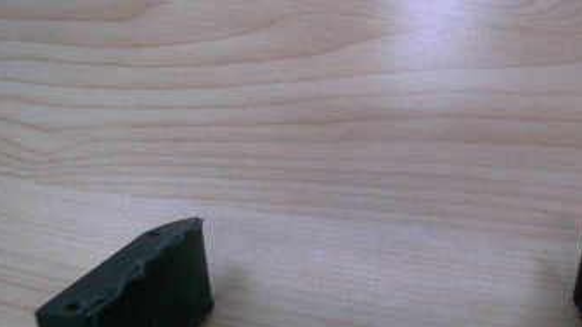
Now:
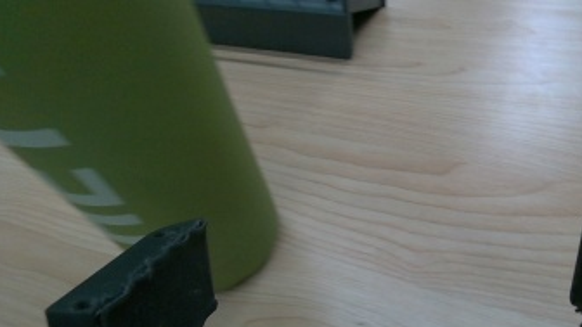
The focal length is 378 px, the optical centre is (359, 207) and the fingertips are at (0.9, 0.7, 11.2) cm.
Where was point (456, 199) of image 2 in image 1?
[136, 52]
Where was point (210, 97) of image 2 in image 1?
out of view
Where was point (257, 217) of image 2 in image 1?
out of view
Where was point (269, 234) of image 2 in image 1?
out of view
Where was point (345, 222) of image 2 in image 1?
out of view
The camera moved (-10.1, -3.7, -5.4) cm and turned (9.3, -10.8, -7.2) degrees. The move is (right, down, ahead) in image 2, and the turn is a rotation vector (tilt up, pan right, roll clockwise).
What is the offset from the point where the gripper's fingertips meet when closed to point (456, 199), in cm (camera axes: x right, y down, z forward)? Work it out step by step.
Same point in image 1: (136, 52)
Lens distortion: small
Without the rotation = (136, 52) rotated by (-9.3, 10.8, 7.2) degrees = (246, 110)
Disparity in x = 246 - 456 = -210 px
Pixels from centre = 246 - 359 = -113 px
Depth = (focal length * move right - pixels from centre * move ahead) / disparity = (378 * (-10.1) - (-113) * (-5.4)) / (-210) = (-3817.8 - 610.2) / (-210) = -4428 / (-210) = 21.1 cm
Right of the camera = (x - centre x) * depth / focal length = (456 - 359) * 21.1 / 378 = 5.4 cm
Down from the camera = (y - centre y) * depth / focal length = (199 - 207) * 21.1 / 378 = -0.4 cm
Offset = (right, down, depth) - fingertips = (5.4, -0.4, 21.1) - (0.9, 0.7, 11.2) = (4.5, -1.1, 9.9) cm
Would closing now pinch that exact spot? no
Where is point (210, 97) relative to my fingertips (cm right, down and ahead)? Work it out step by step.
Same point in image 1: out of view, so can't triangulate
Estimated depth: about 12.9 cm
Right of the camera = (x - centre x) * depth / focal length = (210 - 359) * 12.9 / 378 = -5.1 cm
Down from the camera = (y - centre y) * depth / focal length = (97 - 207) * 12.9 / 378 = -3.8 cm
Offset = (right, down, depth) - fingertips = (-5.1, -3.8, 12.9) - (0.9, 0.7, 11.2) = (-6.0, -4.5, 1.7) cm
Would closing now pinch that exact spot? no
